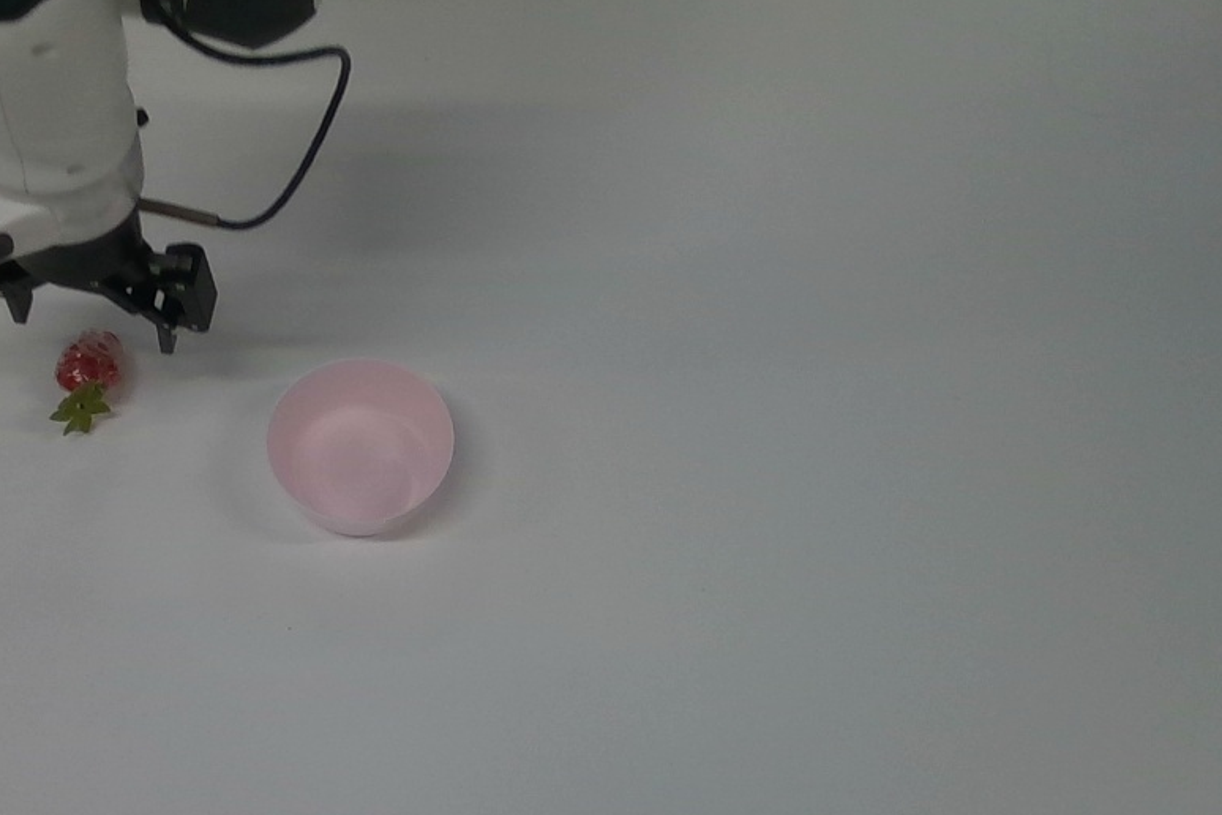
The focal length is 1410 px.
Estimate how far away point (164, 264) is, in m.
0.809
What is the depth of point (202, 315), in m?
0.847
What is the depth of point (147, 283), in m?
0.842
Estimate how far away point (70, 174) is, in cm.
67.6
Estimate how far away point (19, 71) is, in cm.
59.9
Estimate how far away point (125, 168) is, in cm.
70.2
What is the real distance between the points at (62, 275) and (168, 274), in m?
0.067
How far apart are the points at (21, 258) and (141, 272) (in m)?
0.070
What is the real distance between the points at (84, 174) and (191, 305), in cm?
15.7
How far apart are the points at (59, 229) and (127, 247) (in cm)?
6.7
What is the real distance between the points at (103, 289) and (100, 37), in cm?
22.4
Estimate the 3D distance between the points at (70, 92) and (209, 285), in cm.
23.3
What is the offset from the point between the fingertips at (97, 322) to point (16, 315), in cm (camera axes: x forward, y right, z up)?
-1.8, -4.5, 0.2
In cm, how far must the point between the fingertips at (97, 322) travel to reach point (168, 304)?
6.9
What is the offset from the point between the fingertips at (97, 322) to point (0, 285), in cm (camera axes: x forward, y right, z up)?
-5.3, -4.4, 1.6
